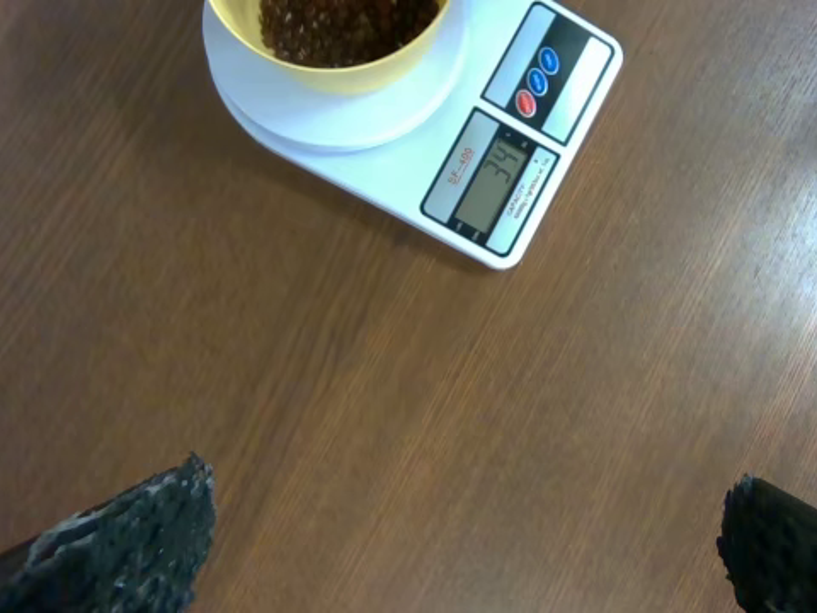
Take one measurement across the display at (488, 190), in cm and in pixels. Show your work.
Actual size ≈ 5.0 cm
Edge pixels: (470, 225), (512, 147)
Size in the image = sqrt((512 - 470)^2 + (225 - 147)^2) = 89 px
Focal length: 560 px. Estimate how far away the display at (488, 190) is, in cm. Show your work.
Depth = focal length * actual size / size in the image = 560 * 5.0 / 89 = 31.5 cm
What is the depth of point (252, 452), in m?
0.307
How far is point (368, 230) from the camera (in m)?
0.322
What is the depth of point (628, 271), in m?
0.323
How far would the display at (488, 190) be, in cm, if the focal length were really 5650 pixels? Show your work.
Depth = focal length * actual size / size in the image = 5650 * 5.0 / 89 = 317.4 cm
